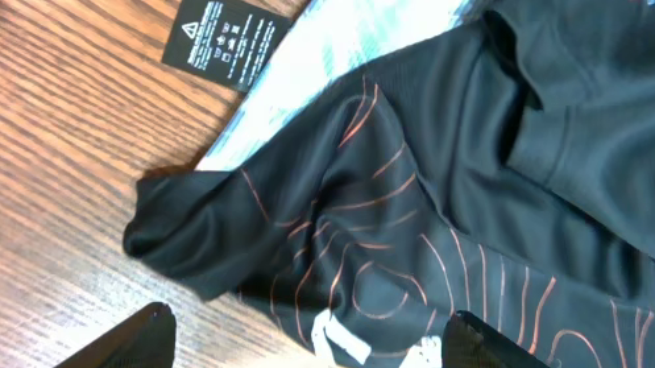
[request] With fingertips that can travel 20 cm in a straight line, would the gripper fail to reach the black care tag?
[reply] No
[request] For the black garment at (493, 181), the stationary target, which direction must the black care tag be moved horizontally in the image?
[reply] Right
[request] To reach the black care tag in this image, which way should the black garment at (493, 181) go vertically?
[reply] Up
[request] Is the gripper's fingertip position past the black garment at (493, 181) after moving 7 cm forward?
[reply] No
